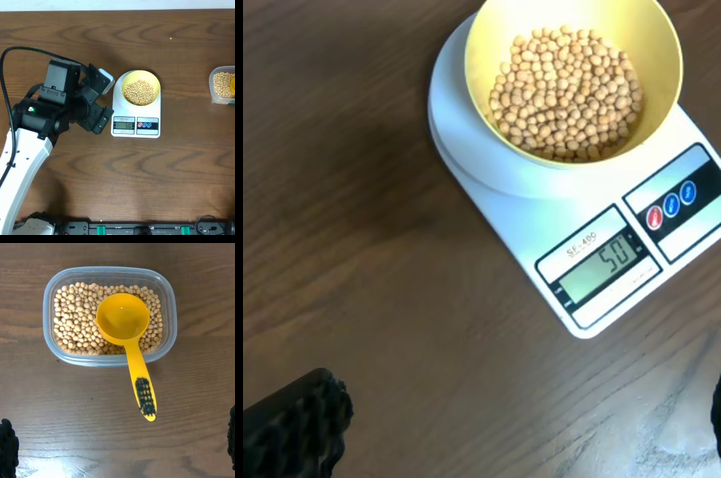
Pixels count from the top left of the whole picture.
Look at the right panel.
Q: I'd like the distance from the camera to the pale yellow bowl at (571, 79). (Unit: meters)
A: 0.267
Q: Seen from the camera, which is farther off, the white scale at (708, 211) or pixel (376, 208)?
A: pixel (376, 208)
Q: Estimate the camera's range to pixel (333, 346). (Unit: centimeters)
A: 30.4
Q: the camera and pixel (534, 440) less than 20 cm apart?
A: no
